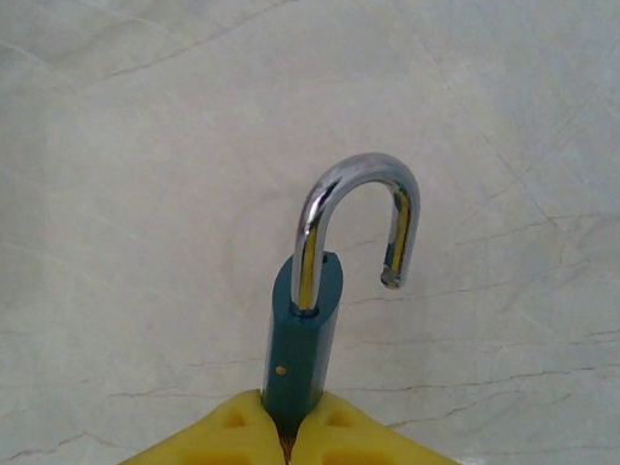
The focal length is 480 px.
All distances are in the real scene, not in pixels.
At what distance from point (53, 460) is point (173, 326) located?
0.205ft

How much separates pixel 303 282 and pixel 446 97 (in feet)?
0.282

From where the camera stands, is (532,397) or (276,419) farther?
(532,397)

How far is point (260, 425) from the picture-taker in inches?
3.08

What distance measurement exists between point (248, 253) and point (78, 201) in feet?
0.180

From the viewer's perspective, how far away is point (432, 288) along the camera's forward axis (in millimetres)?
140

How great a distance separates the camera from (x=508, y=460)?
14.1 centimetres

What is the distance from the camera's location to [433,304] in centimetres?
14.0

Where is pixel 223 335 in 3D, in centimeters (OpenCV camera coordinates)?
(-2.6, 3.1, 14.3)

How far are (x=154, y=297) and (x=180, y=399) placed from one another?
33 mm

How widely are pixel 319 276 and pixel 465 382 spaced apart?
0.087m

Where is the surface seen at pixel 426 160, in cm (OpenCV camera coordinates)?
(3.3, -2.0, 13.7)

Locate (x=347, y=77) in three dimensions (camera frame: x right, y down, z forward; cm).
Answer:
(1.0, -4.4, 13.7)

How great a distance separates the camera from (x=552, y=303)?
5.44 inches

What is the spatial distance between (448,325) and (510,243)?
0.095ft

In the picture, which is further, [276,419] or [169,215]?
[169,215]

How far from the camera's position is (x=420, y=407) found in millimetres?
142

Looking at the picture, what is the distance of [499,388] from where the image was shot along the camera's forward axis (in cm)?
14.0

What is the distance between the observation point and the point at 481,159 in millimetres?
137

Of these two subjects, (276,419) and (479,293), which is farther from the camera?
(479,293)

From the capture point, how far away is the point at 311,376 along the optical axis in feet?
0.263
